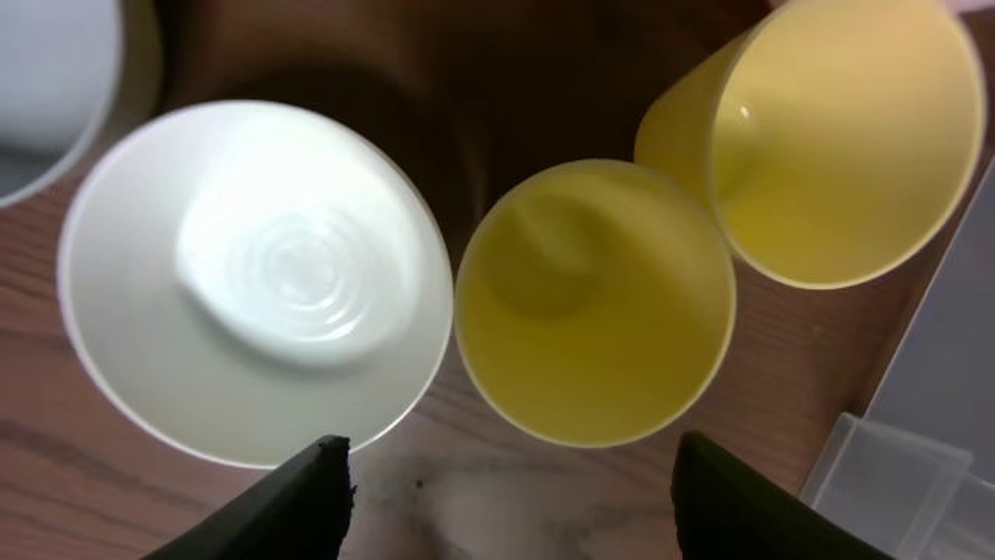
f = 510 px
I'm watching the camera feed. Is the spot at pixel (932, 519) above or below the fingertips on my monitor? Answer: below
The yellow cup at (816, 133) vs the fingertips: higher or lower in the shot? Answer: higher
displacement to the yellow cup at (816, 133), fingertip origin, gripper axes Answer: right 112 millimeters, up 41 millimeters, forward 112 millimeters
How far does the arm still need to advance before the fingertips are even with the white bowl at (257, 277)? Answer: 112 millimeters
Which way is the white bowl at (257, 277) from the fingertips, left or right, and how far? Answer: left 98 millimeters
